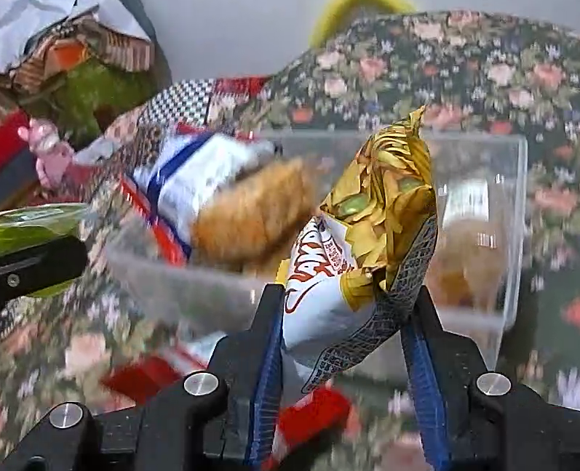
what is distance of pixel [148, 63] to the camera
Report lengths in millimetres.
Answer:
1620 mm.
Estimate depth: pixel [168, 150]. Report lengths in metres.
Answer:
0.296 m.
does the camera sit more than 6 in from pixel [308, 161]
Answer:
Yes.
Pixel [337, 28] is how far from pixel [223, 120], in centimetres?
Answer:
97.0 cm.
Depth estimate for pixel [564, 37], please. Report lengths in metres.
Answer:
0.541 m.
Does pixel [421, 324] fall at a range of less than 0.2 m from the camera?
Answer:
Yes.
